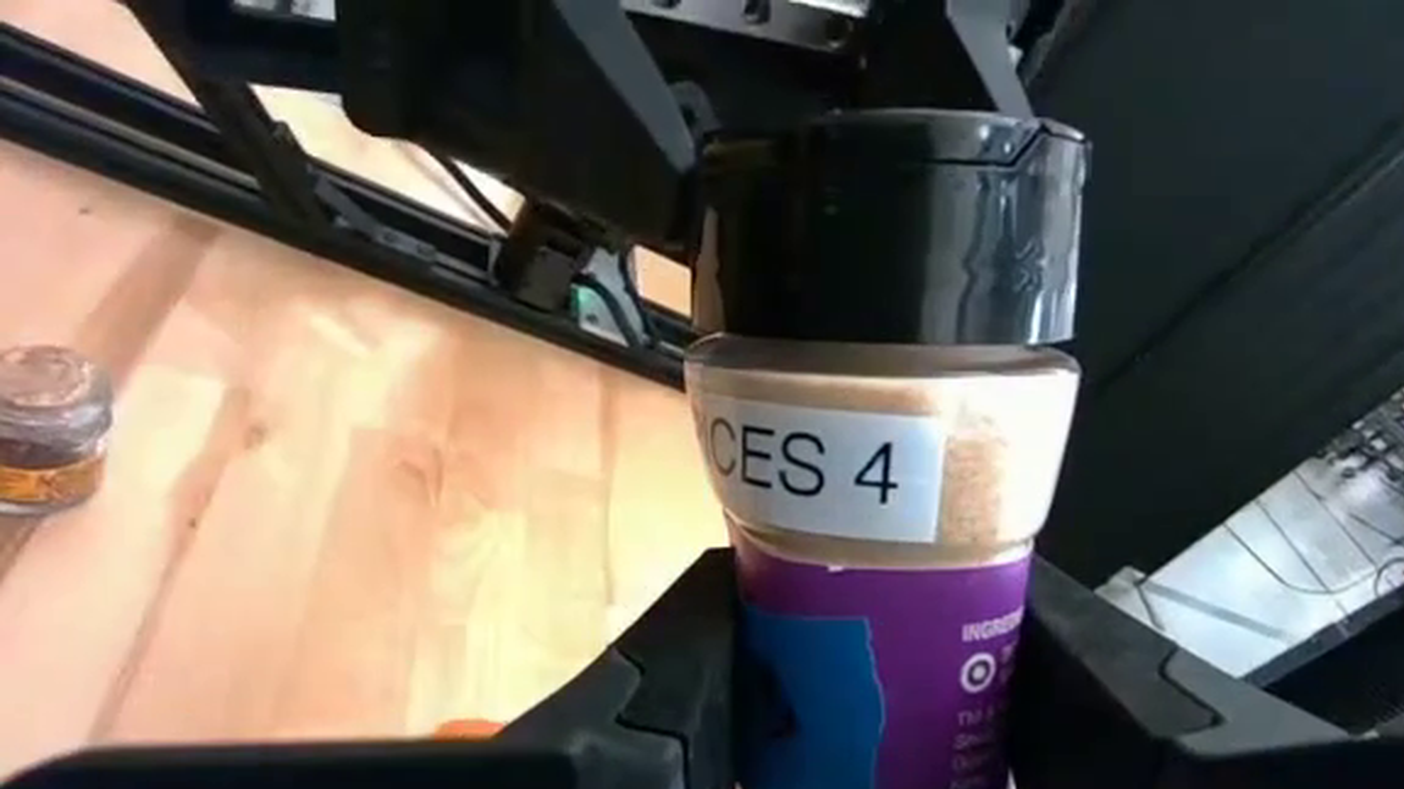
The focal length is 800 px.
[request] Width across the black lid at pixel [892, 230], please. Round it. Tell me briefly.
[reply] Just about 2 centimetres.
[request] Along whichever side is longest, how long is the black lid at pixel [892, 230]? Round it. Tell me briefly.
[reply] Roughly 4 centimetres at its longest.
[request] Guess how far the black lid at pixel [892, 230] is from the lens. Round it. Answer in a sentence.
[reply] The depth is 7 centimetres.
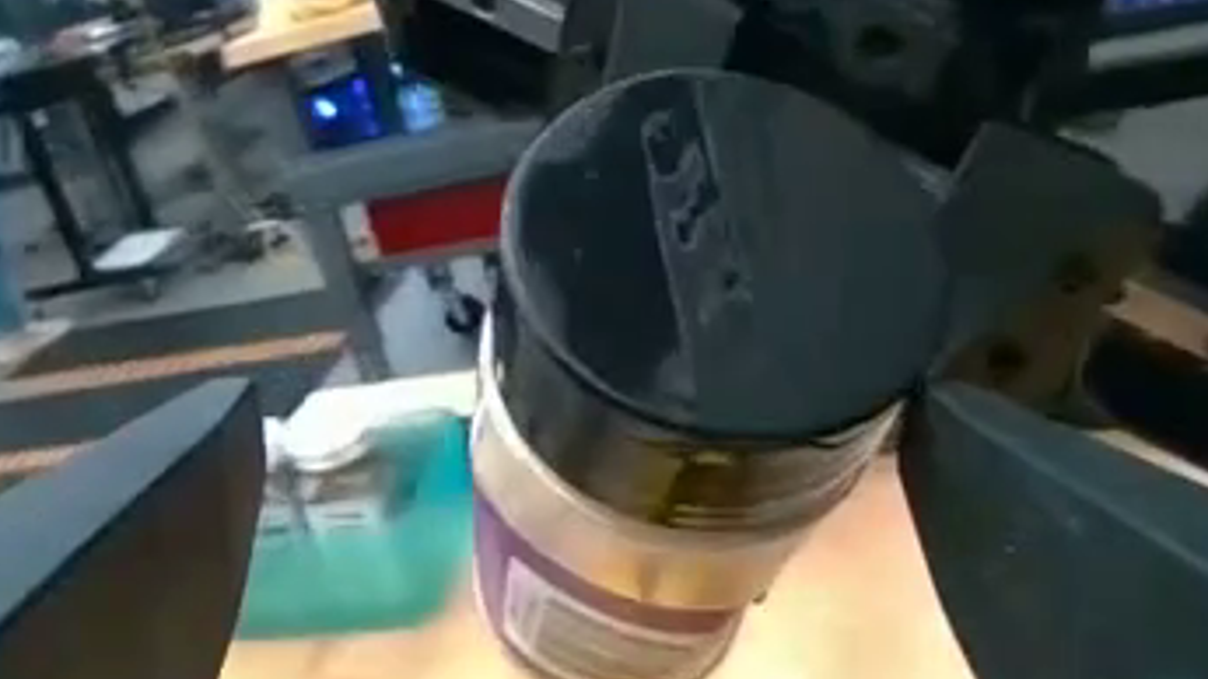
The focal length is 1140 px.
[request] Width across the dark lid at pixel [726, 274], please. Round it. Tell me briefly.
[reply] Just about 4 centimetres.
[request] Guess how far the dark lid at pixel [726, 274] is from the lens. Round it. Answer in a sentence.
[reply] The depth is 10 centimetres.
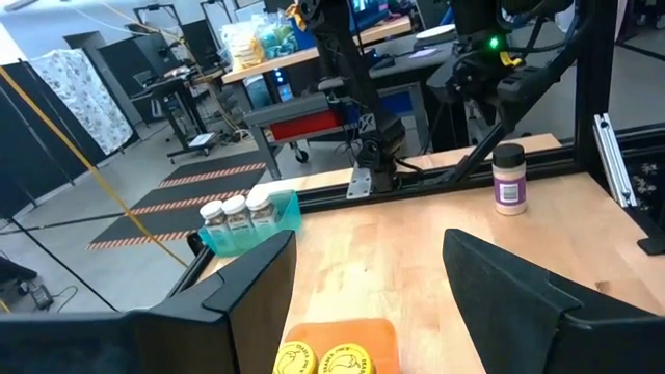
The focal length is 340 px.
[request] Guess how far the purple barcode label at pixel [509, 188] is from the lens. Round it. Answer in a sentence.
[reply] The depth is 53 centimetres.
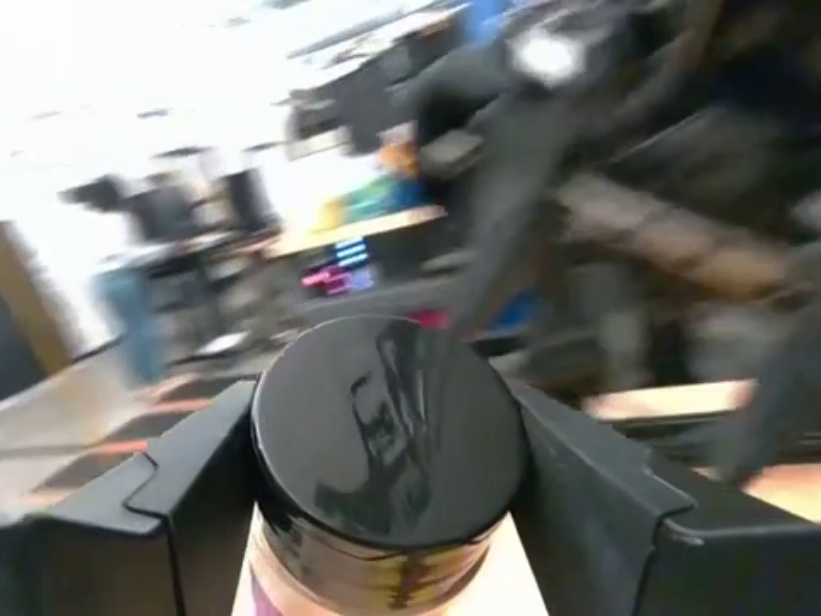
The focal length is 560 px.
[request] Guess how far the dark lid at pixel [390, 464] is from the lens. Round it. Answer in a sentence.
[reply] The depth is 8 centimetres.
